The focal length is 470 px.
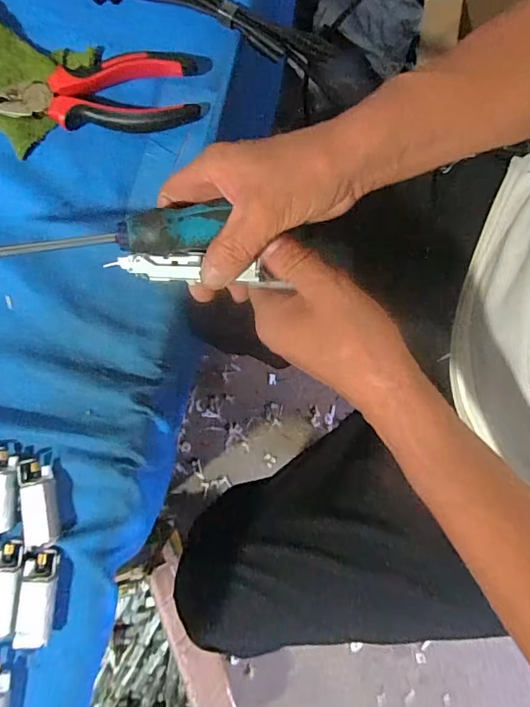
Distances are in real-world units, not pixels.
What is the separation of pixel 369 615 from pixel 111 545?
24.0cm

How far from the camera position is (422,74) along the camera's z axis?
257 millimetres

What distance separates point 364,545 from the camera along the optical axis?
434 mm

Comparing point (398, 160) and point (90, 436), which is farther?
point (90, 436)

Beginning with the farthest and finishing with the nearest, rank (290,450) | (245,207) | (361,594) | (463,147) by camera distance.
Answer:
1. (290,450)
2. (361,594)
3. (463,147)
4. (245,207)

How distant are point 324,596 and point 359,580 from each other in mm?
34

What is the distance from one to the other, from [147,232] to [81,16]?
8.63 inches

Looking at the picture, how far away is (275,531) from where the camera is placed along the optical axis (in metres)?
0.460

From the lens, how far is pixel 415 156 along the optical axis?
0.899 feet

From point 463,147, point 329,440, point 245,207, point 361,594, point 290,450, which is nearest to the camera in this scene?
point 245,207

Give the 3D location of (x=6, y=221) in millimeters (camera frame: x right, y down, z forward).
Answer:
(-182, -98, 316)

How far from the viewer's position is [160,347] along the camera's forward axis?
1.047ft

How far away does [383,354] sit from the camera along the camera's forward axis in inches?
10.02

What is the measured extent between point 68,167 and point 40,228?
0.163 feet

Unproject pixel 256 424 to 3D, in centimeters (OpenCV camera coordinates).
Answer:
(-1.8, 11.3, 96.5)

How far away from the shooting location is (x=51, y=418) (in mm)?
315

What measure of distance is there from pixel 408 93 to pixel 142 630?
0.928 metres

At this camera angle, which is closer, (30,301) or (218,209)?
(218,209)

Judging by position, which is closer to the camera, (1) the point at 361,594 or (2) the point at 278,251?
(2) the point at 278,251

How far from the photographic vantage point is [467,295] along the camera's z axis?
40.0 cm

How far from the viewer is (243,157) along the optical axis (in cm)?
25.4

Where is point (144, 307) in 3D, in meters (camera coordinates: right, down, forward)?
(-0.082, -0.038, 0.320)

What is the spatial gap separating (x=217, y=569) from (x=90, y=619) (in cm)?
16.8
